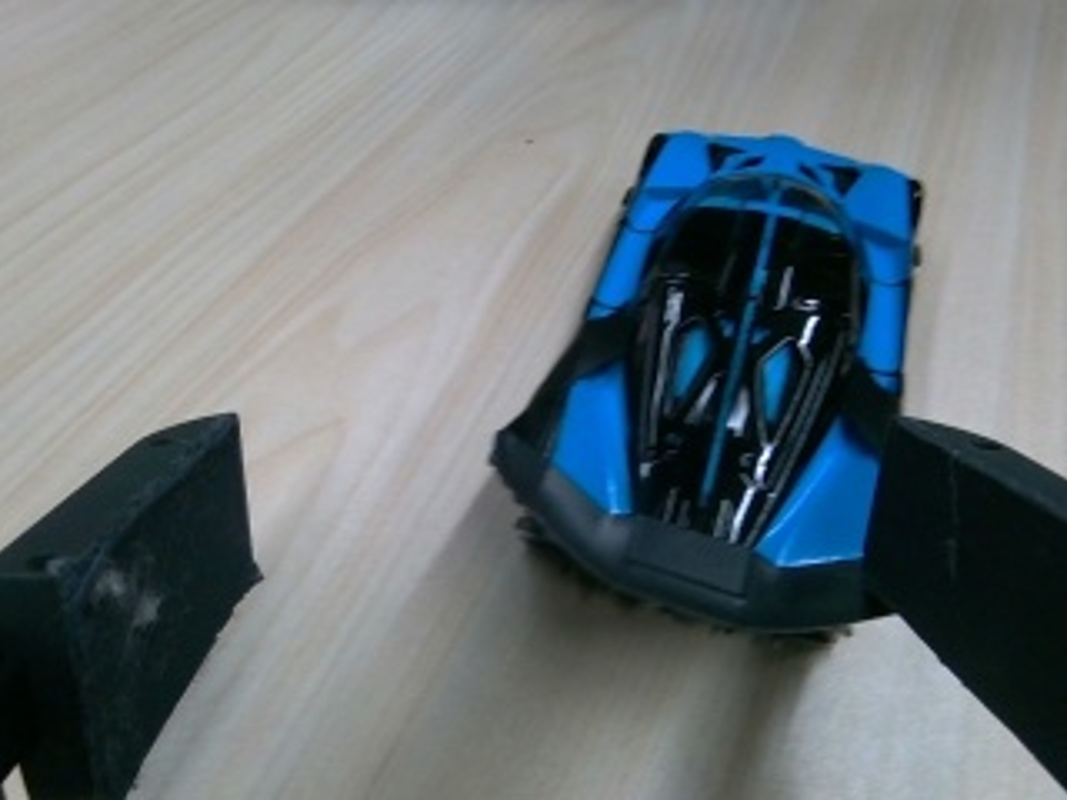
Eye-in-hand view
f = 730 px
Tell me the width of the car in the real world. I need it in centimetres. Leave out the unit. 5.5
